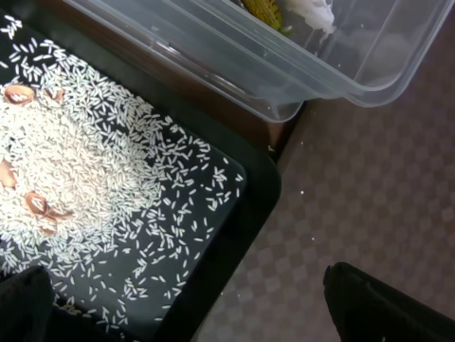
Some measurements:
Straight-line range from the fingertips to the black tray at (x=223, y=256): 0.145m.
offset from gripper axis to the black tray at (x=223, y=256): Right by 0.029m, then down by 0.088m.
